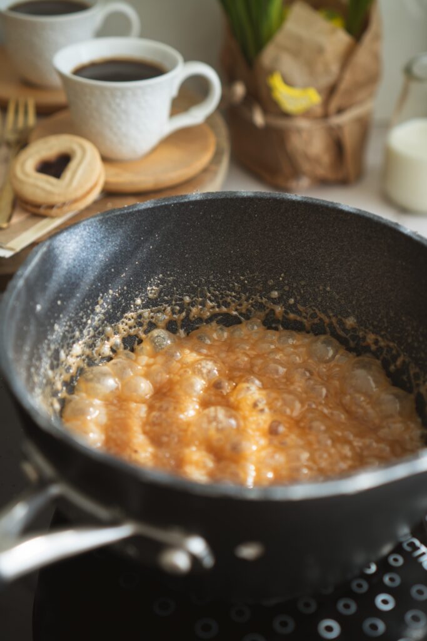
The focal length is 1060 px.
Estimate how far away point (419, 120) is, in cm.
89.5
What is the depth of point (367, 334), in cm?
60.6
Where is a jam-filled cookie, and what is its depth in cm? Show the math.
Location: (57, 175)
Edge pixels: (12, 187), (102, 163)
Span in the image = sqrt((102 - 12)**2 + (187 - 163)**2) = 93 px
True span ~ 6.3 cm
Depth = focal length * true span / span in the image = 1060 * 6.3 / 93 = 71.8 cm
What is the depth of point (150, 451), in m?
0.55
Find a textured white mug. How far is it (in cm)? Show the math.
Location: (131, 101)
Edge pixels: (64, 89), (218, 102)
Span in the image = sqrt((218 - 64)**2 + (102 - 89)**2) = 155 px
True span ~ 11.1 cm
Depth = focal length * true span / span in the image = 1060 * 11.1 / 155 = 75.9 cm
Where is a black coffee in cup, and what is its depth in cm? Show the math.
Location: (119, 70)
Edge pixels: (73, 71), (165, 69)
Span in the image = sqrt((165 - 73)**2 + (71 - 69)**2) = 92 px
True span ~ 6.8 cm
Depth = focal length * true span / span in the image = 1060 * 6.8 / 92 = 78.3 cm
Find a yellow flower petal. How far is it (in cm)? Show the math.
Location: (292, 96)
Edge pixels: (267, 81), (314, 106)
Span in the image = sqrt((314 - 267)**2 + (106 - 81)**2) = 53 px
True span ~ 4.1 cm
Depth = focal length * true span / span in the image = 1060 * 4.1 / 53 = 82.0 cm
